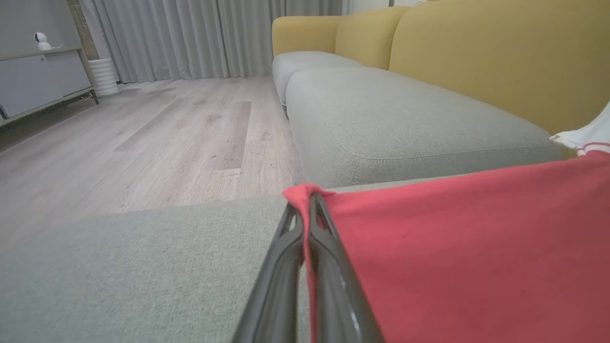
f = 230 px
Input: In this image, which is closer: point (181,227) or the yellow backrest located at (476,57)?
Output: Point (181,227).
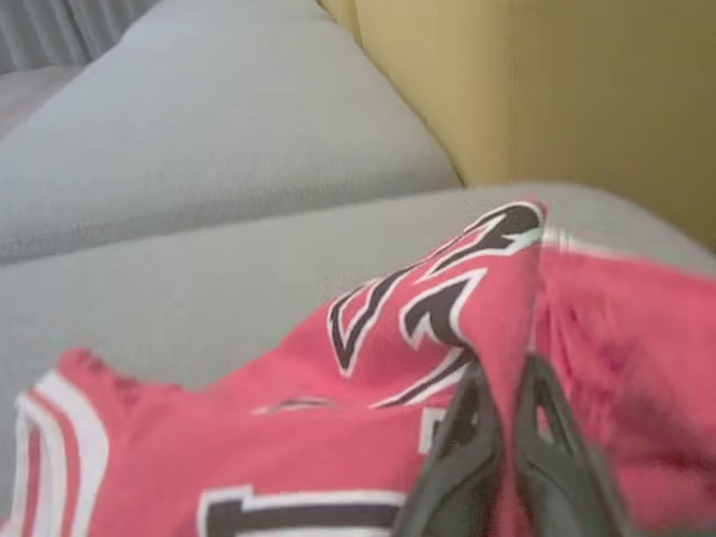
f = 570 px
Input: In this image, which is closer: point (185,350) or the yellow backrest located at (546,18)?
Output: Point (185,350).
